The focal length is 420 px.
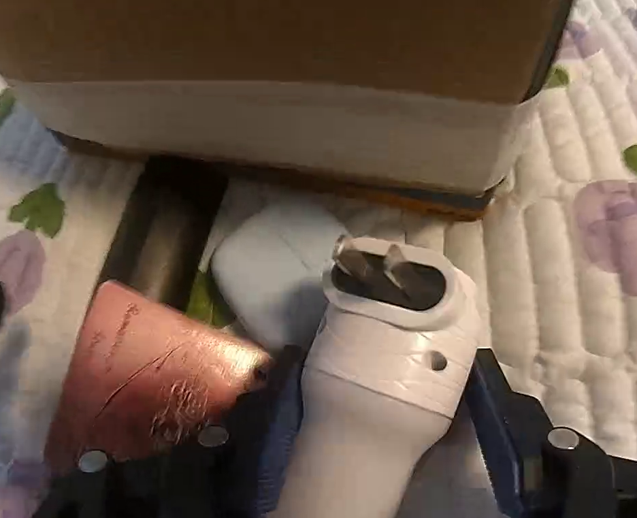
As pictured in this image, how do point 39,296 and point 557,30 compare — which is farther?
point 39,296

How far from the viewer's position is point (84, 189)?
0.182m

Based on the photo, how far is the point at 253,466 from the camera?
7.5 centimetres

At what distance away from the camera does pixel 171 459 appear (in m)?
0.074

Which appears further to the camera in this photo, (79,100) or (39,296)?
(39,296)

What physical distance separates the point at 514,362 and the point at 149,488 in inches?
4.09

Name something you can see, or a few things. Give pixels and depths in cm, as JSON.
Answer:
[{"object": "white shaver", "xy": [369, 404], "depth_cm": 9.1}]

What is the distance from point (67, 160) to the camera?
0.629 ft

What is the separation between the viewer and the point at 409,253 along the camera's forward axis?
101 millimetres

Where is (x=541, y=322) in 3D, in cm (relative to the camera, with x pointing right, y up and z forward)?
(6.8, -2.0, 11.5)

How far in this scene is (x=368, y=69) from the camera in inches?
3.31

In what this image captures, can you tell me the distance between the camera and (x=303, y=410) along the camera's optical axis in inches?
4.11

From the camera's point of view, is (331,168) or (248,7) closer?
(248,7)

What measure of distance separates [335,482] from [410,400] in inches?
1.11

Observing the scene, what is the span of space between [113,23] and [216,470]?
4.18 inches

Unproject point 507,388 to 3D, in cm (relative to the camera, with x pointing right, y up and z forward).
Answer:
(4.5, -3.2, 9.1)

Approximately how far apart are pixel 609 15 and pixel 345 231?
0.194 m

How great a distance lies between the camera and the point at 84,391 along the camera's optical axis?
11.9 cm
